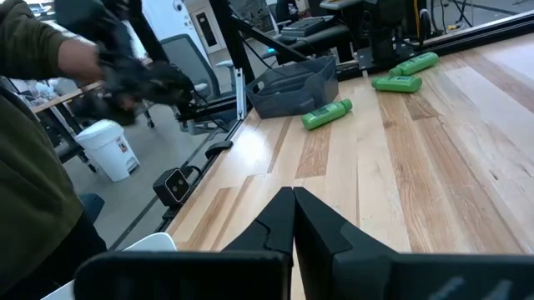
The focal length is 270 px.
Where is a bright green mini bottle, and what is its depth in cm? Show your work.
Position in the image: (335, 109)
Edges: (303, 124), (350, 103)
Size in pixels = √((350 - 303)² + (124 - 103)²) = 51 px
Physical size ≈ 10.2 cm
Depth = focal length × physical size / size in pixels = 270 × 10.2 / 51 = 54.0 cm
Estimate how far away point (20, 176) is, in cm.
40.8
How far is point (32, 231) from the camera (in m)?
0.421
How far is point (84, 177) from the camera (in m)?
3.376
